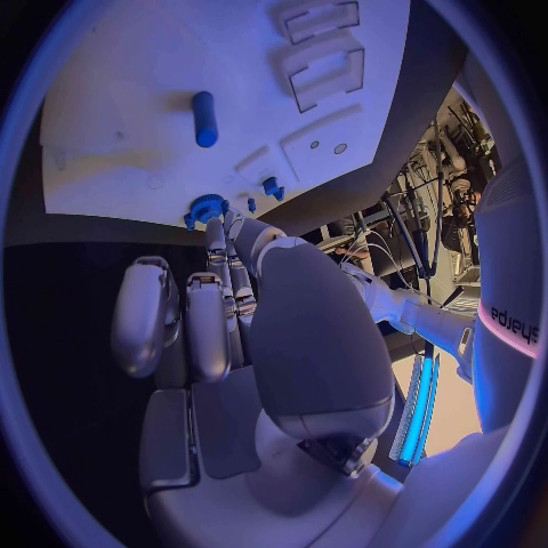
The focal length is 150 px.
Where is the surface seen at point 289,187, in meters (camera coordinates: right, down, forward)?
(0.038, -0.130, 0.273)

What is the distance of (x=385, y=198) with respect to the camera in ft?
1.713

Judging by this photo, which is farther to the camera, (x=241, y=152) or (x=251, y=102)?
(x=241, y=152)

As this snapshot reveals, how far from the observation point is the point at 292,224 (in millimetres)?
525

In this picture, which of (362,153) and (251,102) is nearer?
(251,102)

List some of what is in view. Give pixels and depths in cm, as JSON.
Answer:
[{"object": "peg", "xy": [204, 118], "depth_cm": 7.8}, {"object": "gear", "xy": [206, 210], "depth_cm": 23.3}]

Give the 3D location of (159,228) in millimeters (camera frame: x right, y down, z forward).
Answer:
(-215, -70, 251)

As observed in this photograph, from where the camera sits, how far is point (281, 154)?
186 millimetres

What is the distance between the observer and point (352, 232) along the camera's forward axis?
151.5 centimetres

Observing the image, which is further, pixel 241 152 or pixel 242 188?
pixel 242 188

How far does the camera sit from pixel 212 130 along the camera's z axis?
0.260 ft

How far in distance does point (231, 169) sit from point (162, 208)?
12.0cm

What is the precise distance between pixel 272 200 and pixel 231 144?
6.74 inches

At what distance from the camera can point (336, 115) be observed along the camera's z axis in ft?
0.444

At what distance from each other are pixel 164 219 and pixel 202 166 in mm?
125

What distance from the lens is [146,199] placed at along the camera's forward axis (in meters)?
0.164

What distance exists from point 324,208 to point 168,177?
44.1 centimetres

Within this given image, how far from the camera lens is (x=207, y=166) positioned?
16.5 cm
